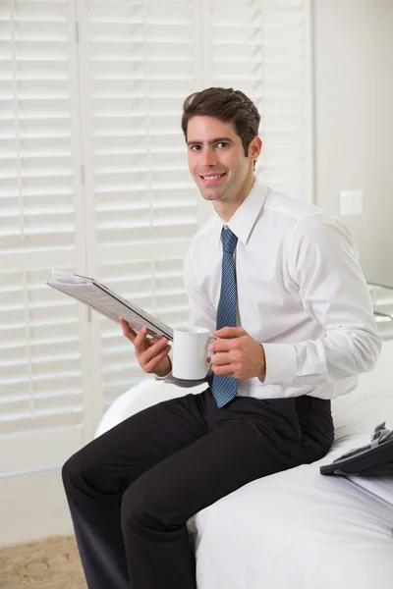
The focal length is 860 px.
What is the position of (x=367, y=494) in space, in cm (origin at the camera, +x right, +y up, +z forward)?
(32, -38, 162)

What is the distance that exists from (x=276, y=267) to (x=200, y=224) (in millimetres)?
1498

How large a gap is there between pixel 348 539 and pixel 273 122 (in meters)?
2.25

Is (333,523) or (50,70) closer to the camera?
(333,523)

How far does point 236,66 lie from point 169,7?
0.34 metres

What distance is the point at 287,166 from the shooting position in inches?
136

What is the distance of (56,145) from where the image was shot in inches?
122

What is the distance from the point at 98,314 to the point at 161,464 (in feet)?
4.87

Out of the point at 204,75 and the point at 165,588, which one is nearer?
the point at 165,588

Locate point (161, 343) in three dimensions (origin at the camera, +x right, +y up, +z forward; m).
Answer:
(-0.08, -0.11, 1.89)

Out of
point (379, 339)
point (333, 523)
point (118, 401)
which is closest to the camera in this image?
point (333, 523)

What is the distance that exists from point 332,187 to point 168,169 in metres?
0.72

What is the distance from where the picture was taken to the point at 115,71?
3.15 m

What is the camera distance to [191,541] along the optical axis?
1.76m

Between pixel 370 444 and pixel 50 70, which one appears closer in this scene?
pixel 370 444

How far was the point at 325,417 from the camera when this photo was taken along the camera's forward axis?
6.22 feet

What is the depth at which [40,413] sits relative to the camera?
10.4 feet

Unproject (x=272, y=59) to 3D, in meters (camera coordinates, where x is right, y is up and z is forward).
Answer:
(0.30, 0.92, 3.36)

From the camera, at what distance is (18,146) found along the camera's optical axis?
3.05m

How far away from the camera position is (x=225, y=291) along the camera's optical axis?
1983 millimetres

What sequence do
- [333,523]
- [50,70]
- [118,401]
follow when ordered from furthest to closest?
[50,70] → [118,401] → [333,523]

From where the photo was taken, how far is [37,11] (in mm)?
3023

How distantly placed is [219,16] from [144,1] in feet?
1.01
